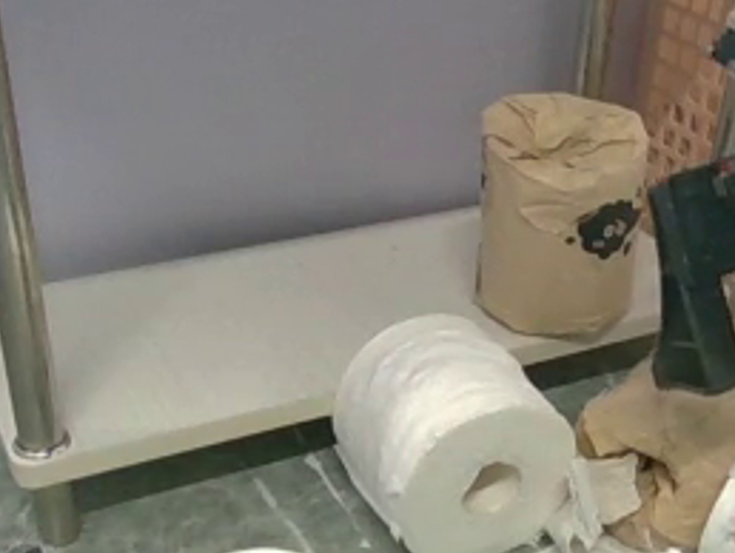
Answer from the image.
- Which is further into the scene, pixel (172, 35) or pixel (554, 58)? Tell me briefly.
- Looks like pixel (554, 58).
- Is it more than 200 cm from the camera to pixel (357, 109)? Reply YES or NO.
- NO
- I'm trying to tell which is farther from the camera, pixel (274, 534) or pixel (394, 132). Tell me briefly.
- Pixel (394, 132).
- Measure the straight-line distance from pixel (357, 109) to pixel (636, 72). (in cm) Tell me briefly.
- I'd say 22.8 cm.
